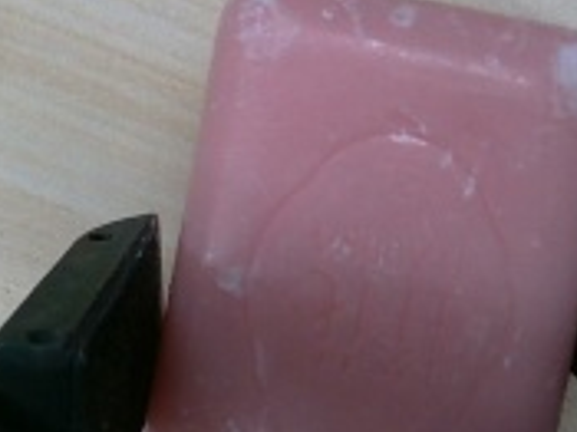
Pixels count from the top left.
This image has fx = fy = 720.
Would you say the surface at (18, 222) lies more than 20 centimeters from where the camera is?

No

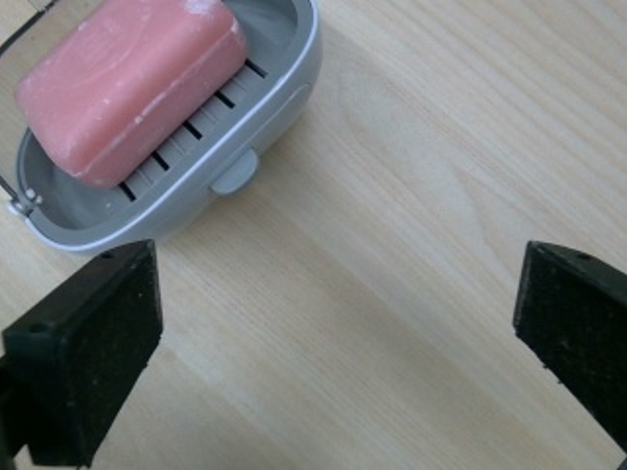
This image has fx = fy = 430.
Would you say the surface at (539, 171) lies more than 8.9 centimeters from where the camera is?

Yes

